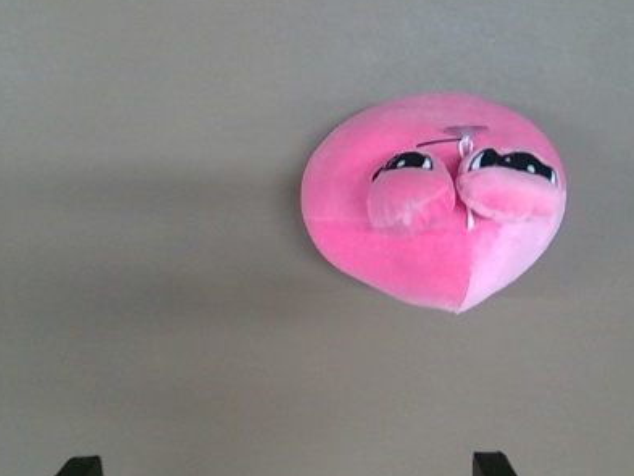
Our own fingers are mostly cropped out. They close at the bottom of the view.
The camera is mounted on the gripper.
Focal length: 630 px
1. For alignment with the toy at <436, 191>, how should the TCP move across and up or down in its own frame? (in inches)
2.7 right, 2.5 up
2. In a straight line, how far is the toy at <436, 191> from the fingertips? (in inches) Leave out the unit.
7.8
